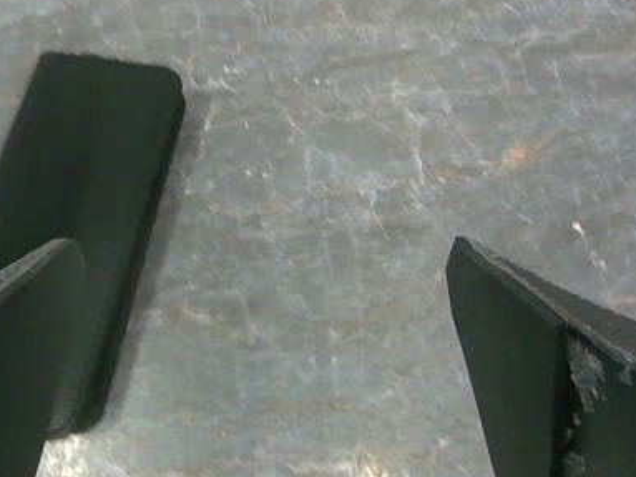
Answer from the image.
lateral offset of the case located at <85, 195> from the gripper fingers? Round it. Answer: 11cm to the left
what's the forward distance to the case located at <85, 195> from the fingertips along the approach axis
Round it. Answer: about 16cm
